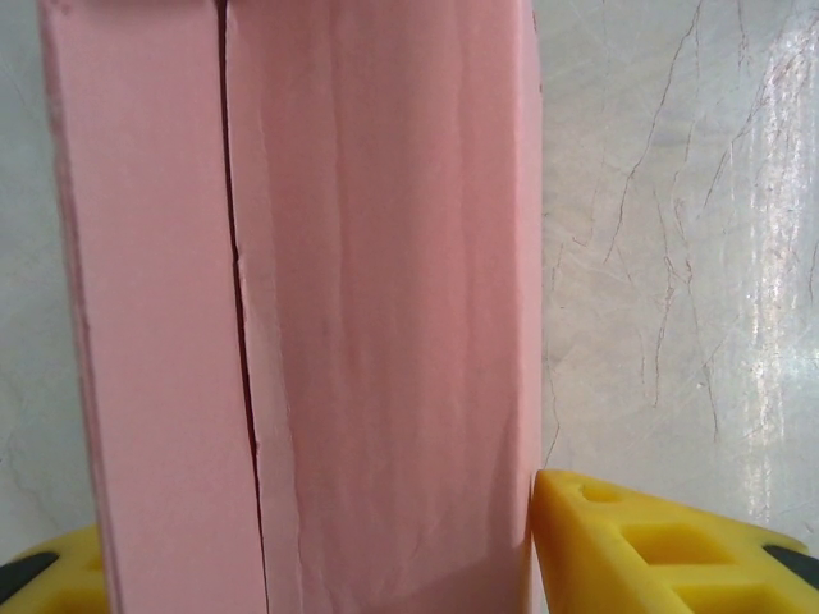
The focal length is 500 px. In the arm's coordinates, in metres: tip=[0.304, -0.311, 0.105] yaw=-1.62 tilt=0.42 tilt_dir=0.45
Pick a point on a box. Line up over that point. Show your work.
Box: pixel (373, 321)
Where the gripper would land: (406, 498)
Gap right in the picture ≈ 0.001 m
Gap up in the picture ≈ 0.036 m
Picture right, in the arm's axes = (cos(yaw), sin(yaw)) = (cos(-1.62), sin(-1.62)) = (-0.049, -0.999)
Picture up, in the arm's axes = (-sin(yaw), cos(yaw)) = (0.999, -0.049)
Move = gap right · picture right + gap up · picture up = 0.001 · (-0.049, -0.999) + 0.036 · (0.999, -0.049) = (0.036, -0.003) m
New position = tip + move = (0.304, -0.311) + (0.036, -0.003) = (0.340, -0.314) m
Length of the move = √(0.036² + (-0.003)²) = 0.036 m
Lined up before moving (within 0.02 m)? 0.036 ≥ 0.02, so no
